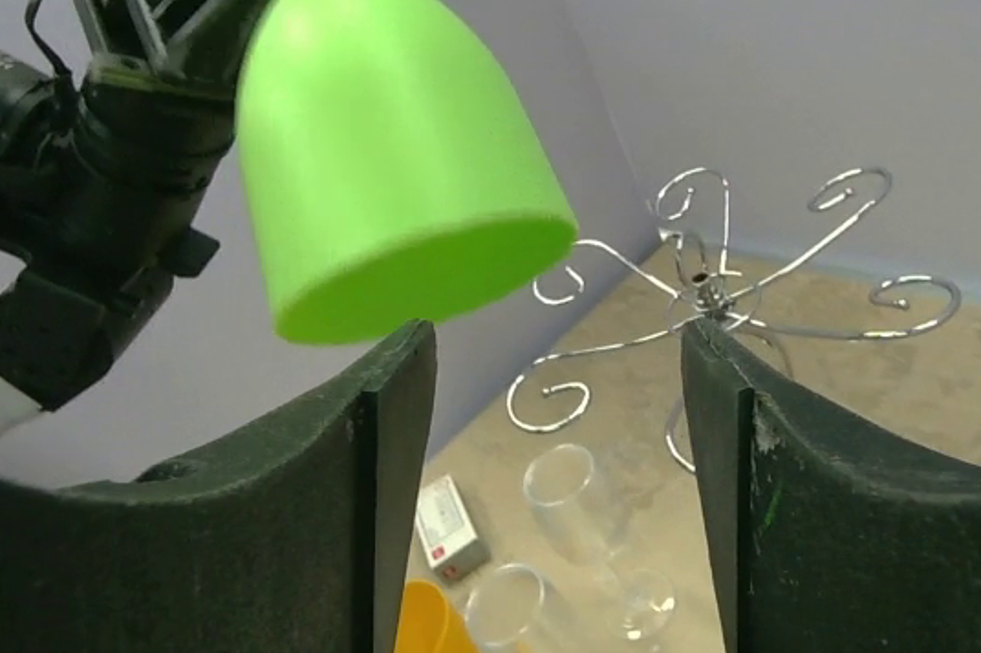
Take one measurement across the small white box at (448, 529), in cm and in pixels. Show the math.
True span ≈ 5.6 cm
Edges: (421, 543), (469, 519)
Span in the image = √((469 - 421)² + (543 - 519)²) = 54 px
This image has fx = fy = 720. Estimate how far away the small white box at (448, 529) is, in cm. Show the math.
Depth = focal length × true span / span in the image = 720 × 5.6 / 54 = 74.7 cm
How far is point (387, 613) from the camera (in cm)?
10.8
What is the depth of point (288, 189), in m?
0.173
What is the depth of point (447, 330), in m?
0.949
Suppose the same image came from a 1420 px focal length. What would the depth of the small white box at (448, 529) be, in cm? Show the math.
Depth = focal length × true span / span in the image = 1420 × 5.6 / 54 = 147.3 cm
